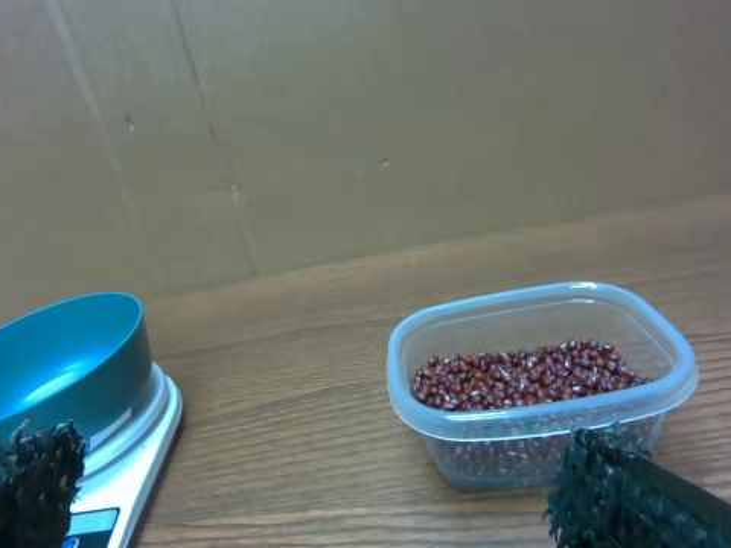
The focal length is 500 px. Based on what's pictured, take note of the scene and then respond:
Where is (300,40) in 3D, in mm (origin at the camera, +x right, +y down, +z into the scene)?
(-71, -253, 529)

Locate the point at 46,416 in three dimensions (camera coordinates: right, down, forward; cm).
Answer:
(-19.8, 8.9, 29.0)

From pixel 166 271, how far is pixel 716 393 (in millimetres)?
585

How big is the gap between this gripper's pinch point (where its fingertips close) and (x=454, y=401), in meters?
0.217

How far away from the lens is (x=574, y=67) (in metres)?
0.537

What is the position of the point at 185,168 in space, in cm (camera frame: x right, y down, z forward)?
(-22.1, -12.9, 58.8)

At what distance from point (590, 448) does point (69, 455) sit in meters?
0.095

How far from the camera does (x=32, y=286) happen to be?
0.656 meters

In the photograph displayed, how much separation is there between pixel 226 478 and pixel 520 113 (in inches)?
18.52

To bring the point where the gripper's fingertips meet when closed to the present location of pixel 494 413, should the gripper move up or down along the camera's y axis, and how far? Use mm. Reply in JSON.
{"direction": "down", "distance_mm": 34}

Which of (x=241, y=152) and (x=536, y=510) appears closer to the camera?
(x=536, y=510)

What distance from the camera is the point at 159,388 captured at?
384 millimetres

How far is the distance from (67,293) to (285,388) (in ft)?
1.411

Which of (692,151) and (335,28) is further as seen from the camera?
(692,151)

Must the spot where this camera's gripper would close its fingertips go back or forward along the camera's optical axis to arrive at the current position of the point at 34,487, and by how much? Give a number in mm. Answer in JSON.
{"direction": "back", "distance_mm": 18}

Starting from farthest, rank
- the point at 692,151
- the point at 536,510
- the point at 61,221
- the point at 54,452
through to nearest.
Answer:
the point at 61,221
the point at 692,151
the point at 536,510
the point at 54,452

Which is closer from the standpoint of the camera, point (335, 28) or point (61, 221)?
point (335, 28)

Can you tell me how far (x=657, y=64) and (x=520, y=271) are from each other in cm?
26.0

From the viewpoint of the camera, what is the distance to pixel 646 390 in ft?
0.806

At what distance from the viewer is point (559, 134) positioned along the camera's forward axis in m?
0.566

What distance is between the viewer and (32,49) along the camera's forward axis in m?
0.533

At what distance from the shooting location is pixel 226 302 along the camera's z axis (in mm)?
593

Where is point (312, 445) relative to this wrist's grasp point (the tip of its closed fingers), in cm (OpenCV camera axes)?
(-3.0, 8.9, 26.0)

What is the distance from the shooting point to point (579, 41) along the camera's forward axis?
1.727 ft

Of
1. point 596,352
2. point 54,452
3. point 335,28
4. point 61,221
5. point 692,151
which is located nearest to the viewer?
point 54,452

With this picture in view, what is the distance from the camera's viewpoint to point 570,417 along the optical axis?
244 mm

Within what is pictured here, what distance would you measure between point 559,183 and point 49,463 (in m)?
0.594
